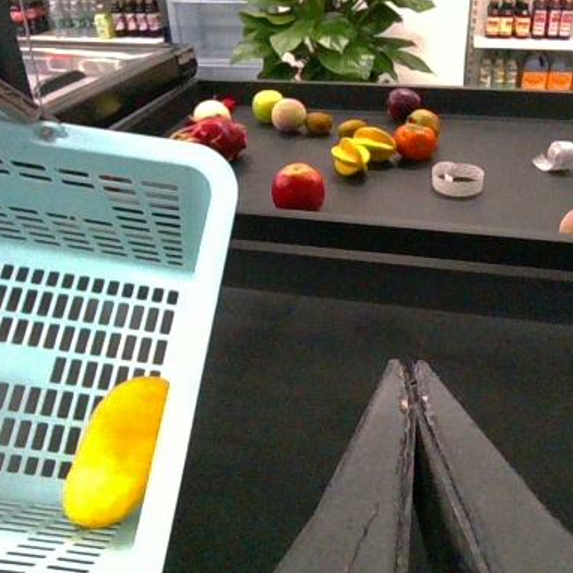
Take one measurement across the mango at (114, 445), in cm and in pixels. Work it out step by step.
Real size ≈ 10.7 cm
Edge pixels: (94, 527), (131, 380)
Size in the image = √((131 − 94)² + (527 − 380)²) = 152 px
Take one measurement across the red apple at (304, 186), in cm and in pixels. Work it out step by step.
Real size ≈ 9.3 cm
Edge pixels: (272, 186), (324, 186)
Size in the image = 324 − 272 = 52 px
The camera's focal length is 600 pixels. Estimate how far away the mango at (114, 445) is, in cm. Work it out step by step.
Depth = focal length × real size / size in the image = 600 × 10.7 / 152 = 42.2 cm
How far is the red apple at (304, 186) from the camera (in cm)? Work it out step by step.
Depth = focal length × real size / size in the image = 600 × 9.3 / 52 = 107.3 cm
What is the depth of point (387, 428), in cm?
8.2
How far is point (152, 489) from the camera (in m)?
0.324
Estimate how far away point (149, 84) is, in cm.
145.8
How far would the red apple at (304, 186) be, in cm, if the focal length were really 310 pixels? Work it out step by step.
Depth = focal length × real size / size in the image = 310 × 9.3 / 52 = 55.4 cm
